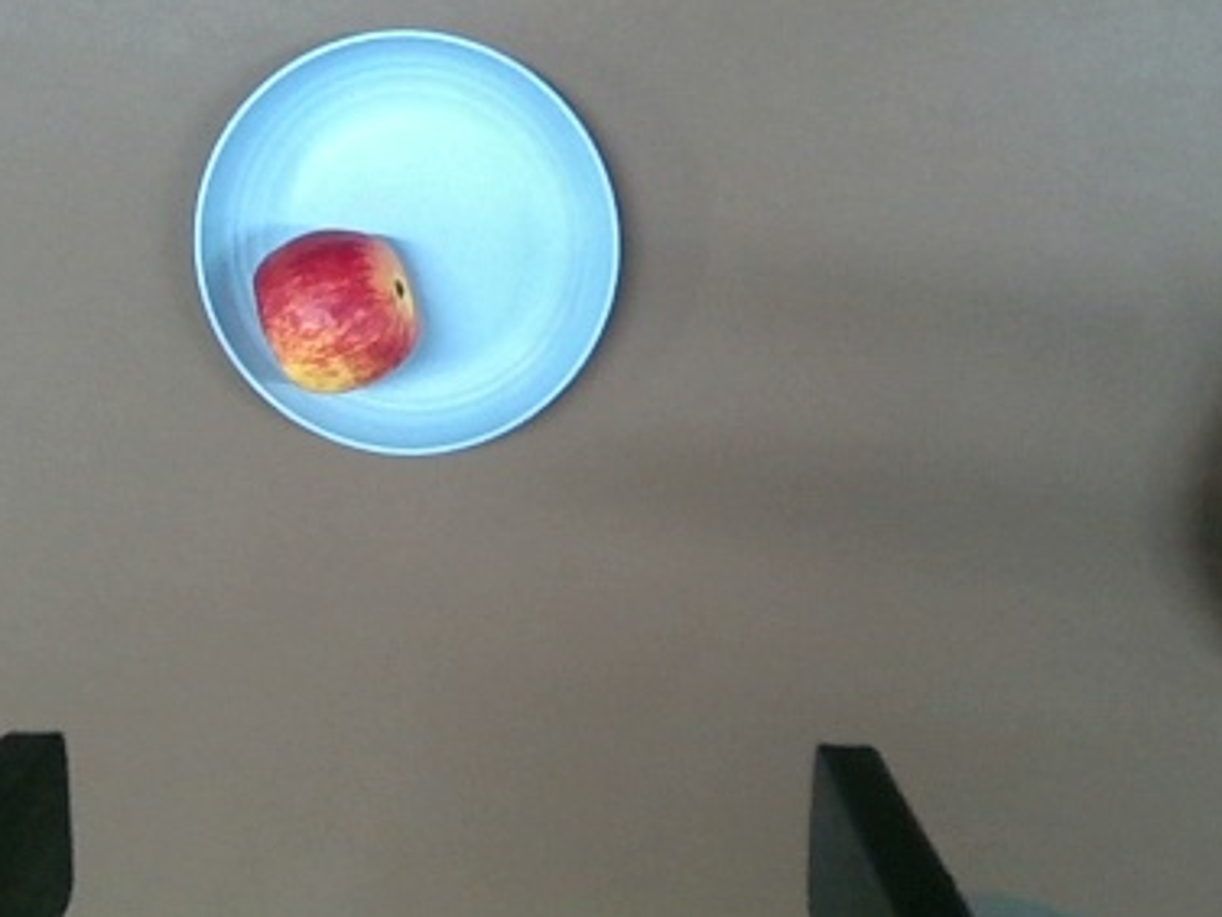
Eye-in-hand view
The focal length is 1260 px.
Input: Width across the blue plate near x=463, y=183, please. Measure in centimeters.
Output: To fit around the blue plate near x=463, y=183, the fingers should spread 20.2 cm.
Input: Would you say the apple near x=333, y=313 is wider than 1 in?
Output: yes
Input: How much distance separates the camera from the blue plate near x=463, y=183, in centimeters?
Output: Seen from the camera, the blue plate near x=463, y=183 lies at a depth of 60.2 cm.
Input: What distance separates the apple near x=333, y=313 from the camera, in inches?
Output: The distance between the lens and the apple near x=333, y=313 is 21.6 in.
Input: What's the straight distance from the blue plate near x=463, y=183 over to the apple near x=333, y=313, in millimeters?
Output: In the real scene, the blue plate near x=463, y=183 and the apple near x=333, y=313 are separated by 99 mm, point to point.
